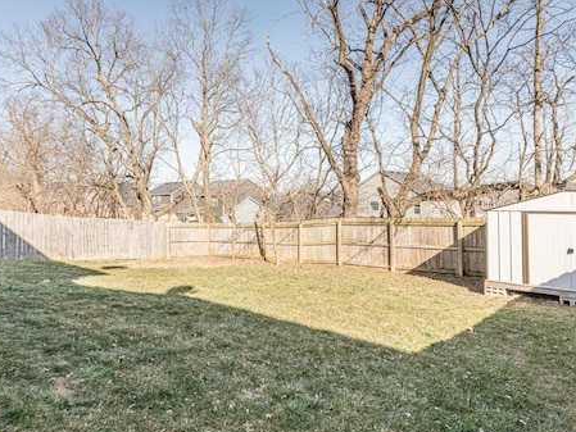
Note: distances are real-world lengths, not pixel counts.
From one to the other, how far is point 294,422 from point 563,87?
1268cm

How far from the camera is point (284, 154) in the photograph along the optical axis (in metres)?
17.0

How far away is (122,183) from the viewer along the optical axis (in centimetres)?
1803

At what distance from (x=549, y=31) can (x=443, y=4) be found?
3.10 metres

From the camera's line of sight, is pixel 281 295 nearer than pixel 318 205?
Yes

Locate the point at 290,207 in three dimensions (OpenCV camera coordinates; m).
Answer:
(0.08, -0.41, 18.86)

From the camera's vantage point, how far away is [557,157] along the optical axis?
1120cm

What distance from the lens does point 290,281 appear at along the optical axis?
8.34 m

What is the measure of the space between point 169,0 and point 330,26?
825 centimetres

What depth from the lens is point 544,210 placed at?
6.73 meters

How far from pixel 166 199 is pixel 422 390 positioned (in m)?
39.2

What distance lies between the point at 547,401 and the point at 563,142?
1073cm

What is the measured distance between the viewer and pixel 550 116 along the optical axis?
1143 centimetres

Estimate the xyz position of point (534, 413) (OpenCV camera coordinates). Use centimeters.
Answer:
(169, 137, 268)

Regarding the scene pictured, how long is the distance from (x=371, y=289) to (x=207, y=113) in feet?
41.7

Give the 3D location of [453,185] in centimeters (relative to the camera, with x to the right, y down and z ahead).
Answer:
(501, -91, 1202)

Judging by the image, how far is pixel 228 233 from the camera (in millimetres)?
13937

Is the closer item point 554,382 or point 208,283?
point 554,382

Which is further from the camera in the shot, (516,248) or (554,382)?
(516,248)

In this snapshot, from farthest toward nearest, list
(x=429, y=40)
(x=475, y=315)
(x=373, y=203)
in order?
(x=373, y=203)
(x=429, y=40)
(x=475, y=315)

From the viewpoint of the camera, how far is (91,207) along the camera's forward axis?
19066 mm

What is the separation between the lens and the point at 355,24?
12.1 meters

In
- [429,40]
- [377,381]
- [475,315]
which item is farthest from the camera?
[429,40]
